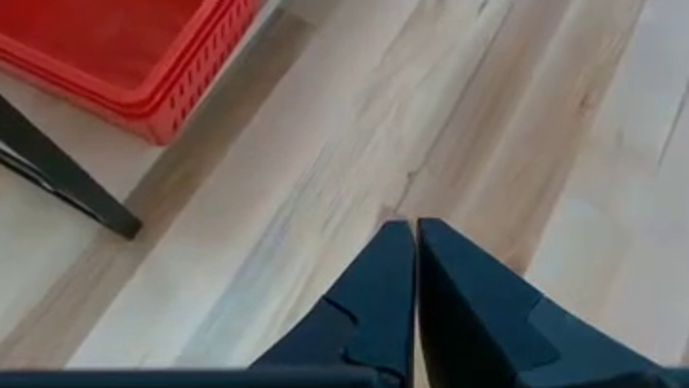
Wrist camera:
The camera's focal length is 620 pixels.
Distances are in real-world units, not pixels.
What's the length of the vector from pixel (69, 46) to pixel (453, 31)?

0.228 metres

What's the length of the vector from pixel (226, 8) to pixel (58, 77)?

0.073 metres

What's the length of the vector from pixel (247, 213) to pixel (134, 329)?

0.081 metres

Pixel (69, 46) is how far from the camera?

0.316 metres

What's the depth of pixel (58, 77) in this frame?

0.236 metres

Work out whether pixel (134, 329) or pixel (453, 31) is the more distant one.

pixel (453, 31)

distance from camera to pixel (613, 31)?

0.399 metres

